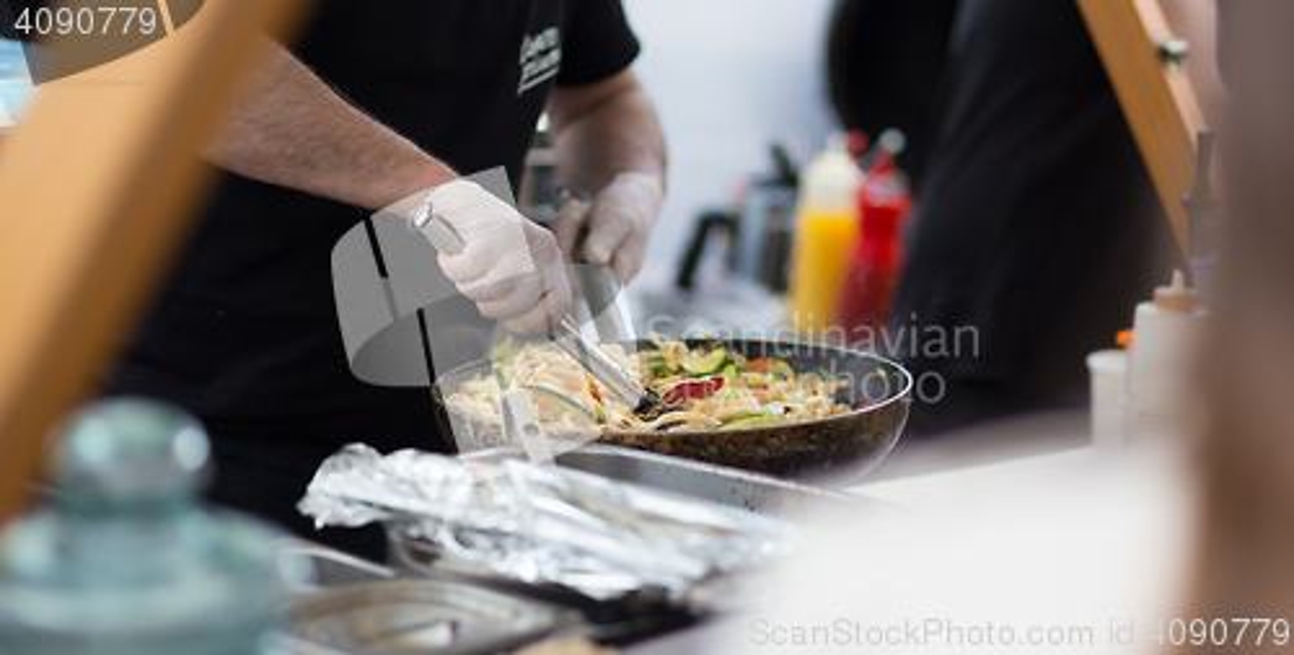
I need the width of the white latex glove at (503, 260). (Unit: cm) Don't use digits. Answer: Eight centimetres.
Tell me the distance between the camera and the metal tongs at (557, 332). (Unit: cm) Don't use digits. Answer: One hundred twenty-eight centimetres.
